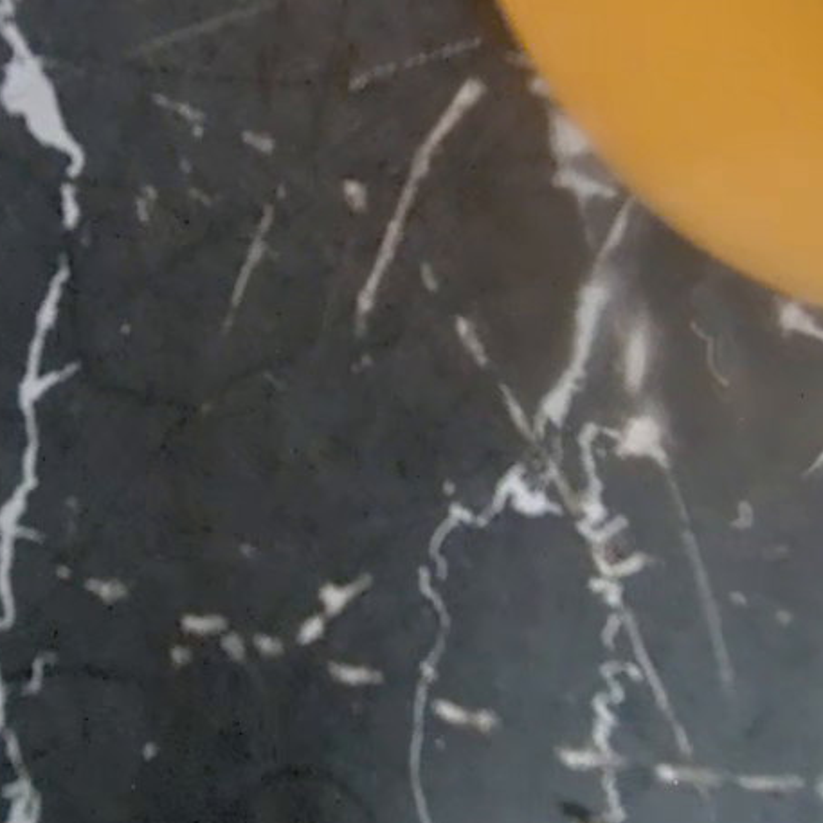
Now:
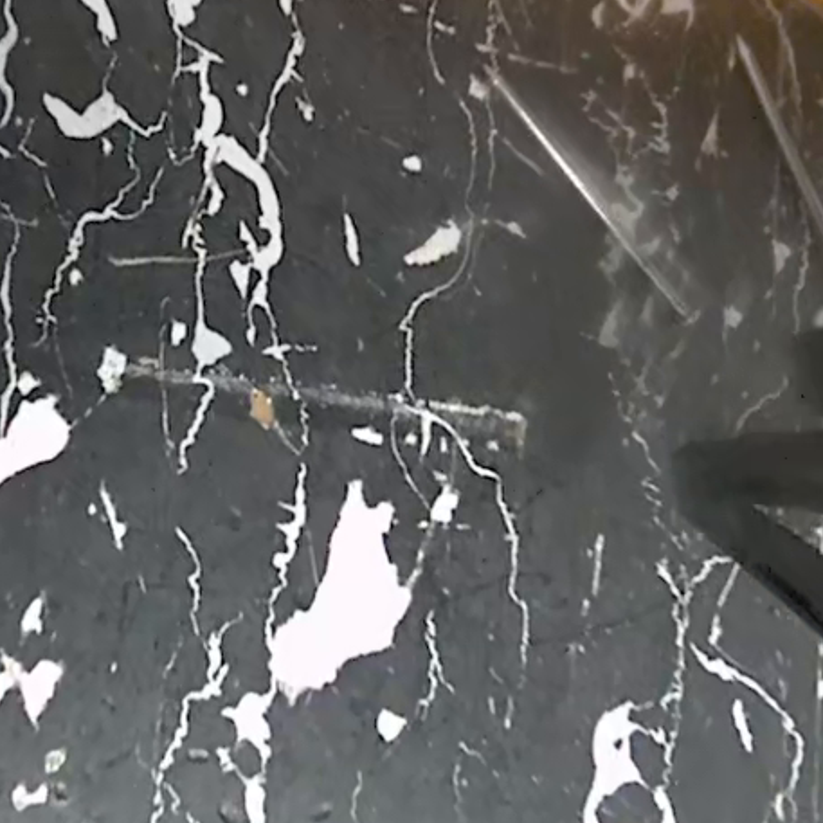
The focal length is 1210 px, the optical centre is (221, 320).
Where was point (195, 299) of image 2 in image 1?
out of view
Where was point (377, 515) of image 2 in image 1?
out of view
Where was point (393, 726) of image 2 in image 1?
out of view
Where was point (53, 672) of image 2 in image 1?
out of view
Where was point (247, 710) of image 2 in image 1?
out of view
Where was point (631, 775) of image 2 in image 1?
out of view
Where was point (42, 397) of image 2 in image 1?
out of view
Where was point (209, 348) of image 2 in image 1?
out of view
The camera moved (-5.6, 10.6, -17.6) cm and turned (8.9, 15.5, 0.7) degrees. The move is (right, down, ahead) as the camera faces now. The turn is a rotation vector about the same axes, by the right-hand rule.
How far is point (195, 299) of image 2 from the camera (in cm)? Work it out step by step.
Same point in image 1: out of view, so can't triangulate
Depth by eye ≈ 24.4 cm
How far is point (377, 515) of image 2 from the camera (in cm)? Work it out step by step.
Same point in image 1: out of view, so can't triangulate
Depth by eye ≈ 25.1 cm
